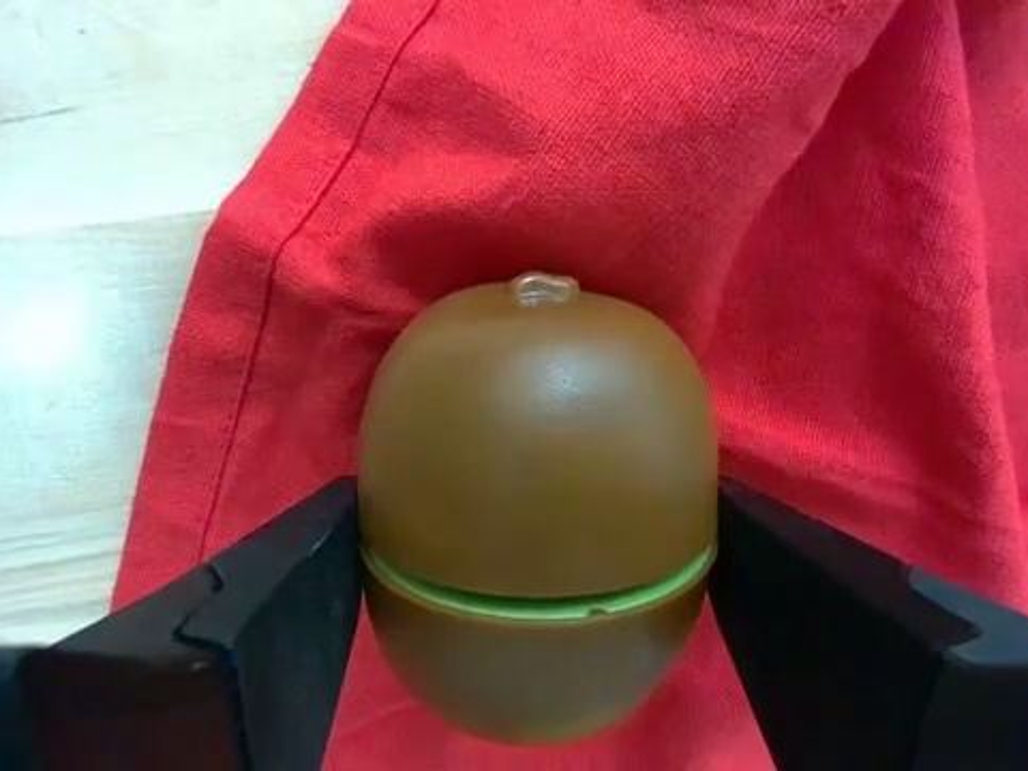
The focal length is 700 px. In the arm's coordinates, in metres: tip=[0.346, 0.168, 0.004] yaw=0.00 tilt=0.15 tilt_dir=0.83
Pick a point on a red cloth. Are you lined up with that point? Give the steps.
Red cloth: pixel (821, 258)
Going straight down, the gripper lands at: (546, 512)
Error right in the picture ≈ 0.044 m
Error up in the picture ≈ 0.039 m
Picture right, in the arm's axes = (cos(yaw), sin(yaw)) = (cos(0.00), sin(0.00)) = (1.000, 0.000)
Picture up, in the arm's axes = (-sin(yaw), cos(yaw)) = (0.000, 1.000)
Move = error right * picture right + error up * picture up = 0.044 * (1.000, 0.000) + 0.039 * (0.000, 1.000) = (0.044, 0.039) m
Goal = tip + move = (0.346, 0.168) + (0.044, 0.039) = (0.390, 0.207) m
Length of the move = sqrt(0.044^2 + 0.039^2) = 0.059 m
Lined up (within 0.02 m)? 0.059 >= 0.02, so no
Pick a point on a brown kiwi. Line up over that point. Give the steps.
Brown kiwi: pixel (536, 525)
Going straight down, the gripper lands at: (546, 512)
Error right in the picture ≈ -0.007 m
Error up in the picture ≈ 0.010 m
Picture right, in the arm's axes = (cos(yaw), sin(yaw)) = (cos(0.00), sin(0.00)) = (1.000, 0.000)
Picture up, in the arm's axes = (-sin(yaw), cos(yaw)) = (0.000, 1.000)
Move = error right * picture right + error up * picture up = -0.007 * (1.000, 0.000) + 0.010 * (0.000, 1.000) = (-0.007, 0.010) m
Goal = tip + move = (0.346, 0.168) + (-0.007, 0.010) = (0.339, 0.178) m
Length of the move = sqrt((-0.007)^2 + 0.010^2) = 0.012 m
Already lined up (within 0.02 m)? 0.012 < 0.02, so yes
